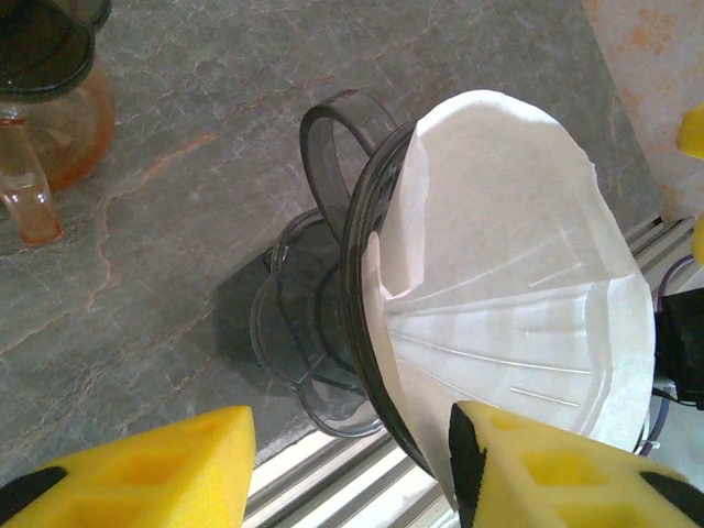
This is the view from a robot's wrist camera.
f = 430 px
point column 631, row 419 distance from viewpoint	0.13 meters
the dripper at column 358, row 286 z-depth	0.09 meters
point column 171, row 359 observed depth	0.23 meters
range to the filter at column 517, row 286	0.15 meters
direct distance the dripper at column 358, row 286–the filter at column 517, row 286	0.08 meters
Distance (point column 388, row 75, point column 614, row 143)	0.33 meters
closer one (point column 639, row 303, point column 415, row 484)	point column 639, row 303
